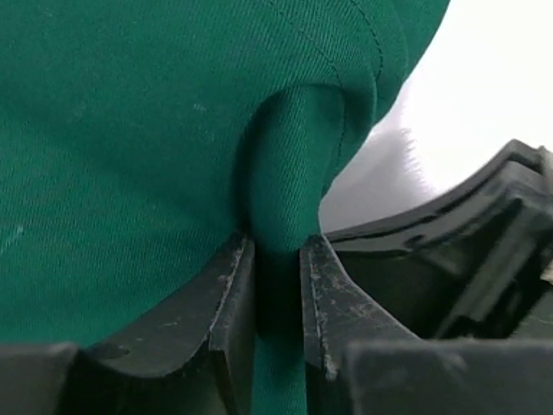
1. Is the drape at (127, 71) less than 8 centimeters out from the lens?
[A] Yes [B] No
B
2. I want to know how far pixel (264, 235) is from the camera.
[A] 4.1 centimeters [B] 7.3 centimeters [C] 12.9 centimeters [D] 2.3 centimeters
C
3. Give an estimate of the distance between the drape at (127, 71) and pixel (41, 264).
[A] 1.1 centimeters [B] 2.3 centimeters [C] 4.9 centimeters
C
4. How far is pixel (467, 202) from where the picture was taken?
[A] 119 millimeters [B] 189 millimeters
B
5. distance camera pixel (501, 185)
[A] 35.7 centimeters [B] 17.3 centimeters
B
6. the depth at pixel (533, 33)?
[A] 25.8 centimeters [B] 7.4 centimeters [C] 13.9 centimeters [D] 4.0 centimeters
A
